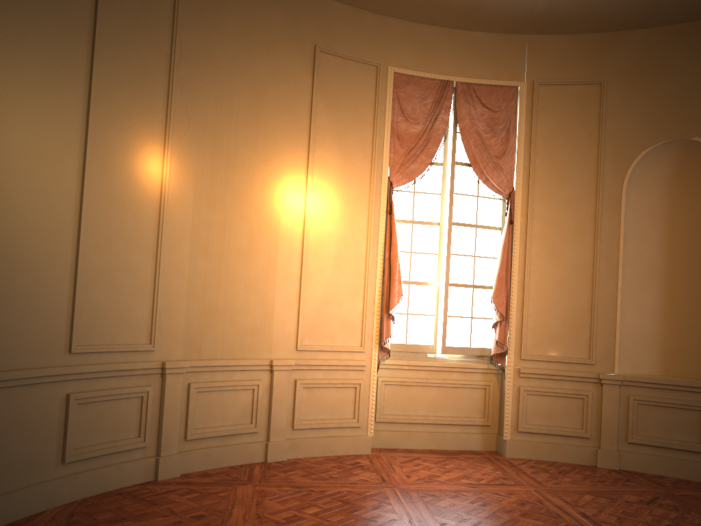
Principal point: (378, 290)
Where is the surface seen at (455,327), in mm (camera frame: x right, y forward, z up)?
(782, 6163, -365)

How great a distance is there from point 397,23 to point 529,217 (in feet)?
7.61

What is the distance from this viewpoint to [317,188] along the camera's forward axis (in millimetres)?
5616

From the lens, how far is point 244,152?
16.9ft

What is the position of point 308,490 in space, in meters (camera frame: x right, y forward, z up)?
(-0.52, 4.50, -1.48)

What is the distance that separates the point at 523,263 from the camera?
6.07 m

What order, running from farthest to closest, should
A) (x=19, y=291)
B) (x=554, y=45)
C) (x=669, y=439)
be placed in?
(x=554, y=45) > (x=669, y=439) > (x=19, y=291)

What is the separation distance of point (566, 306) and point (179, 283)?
3.64m

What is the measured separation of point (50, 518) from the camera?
3.64m

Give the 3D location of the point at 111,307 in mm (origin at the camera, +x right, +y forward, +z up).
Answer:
(-1859, 4233, -112)

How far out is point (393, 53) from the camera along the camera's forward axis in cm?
598

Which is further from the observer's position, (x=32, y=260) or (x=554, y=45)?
(x=554, y=45)

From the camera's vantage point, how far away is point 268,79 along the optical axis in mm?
5316

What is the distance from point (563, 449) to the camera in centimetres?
590

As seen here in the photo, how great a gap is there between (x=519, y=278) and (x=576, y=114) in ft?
5.69

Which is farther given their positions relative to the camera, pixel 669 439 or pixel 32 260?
pixel 669 439

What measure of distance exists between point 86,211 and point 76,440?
151cm

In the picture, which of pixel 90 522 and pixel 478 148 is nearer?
pixel 90 522

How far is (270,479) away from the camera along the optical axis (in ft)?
15.6

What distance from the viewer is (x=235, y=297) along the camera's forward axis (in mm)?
5122

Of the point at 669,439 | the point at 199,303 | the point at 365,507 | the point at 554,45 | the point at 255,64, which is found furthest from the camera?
the point at 554,45

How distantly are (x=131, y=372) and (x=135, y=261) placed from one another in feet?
2.62

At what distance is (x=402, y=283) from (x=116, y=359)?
9.44 ft
